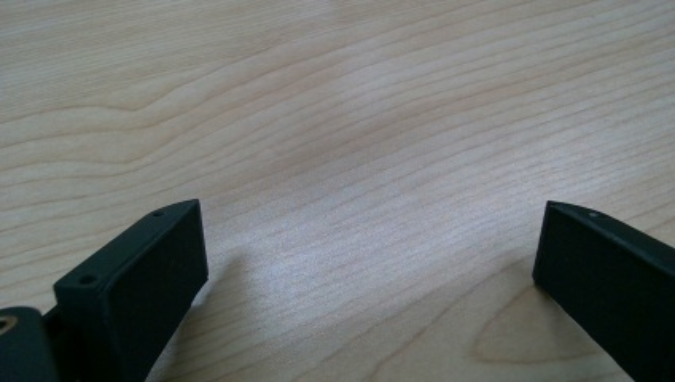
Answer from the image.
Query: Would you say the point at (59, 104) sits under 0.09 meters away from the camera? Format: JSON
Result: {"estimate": false}
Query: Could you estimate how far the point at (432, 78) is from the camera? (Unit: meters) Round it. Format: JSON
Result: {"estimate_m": 0.13}
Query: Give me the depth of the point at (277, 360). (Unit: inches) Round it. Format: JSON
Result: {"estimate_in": 4}
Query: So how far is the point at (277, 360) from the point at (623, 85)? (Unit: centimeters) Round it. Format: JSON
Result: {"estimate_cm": 15}
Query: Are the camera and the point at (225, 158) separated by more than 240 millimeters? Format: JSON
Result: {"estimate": false}
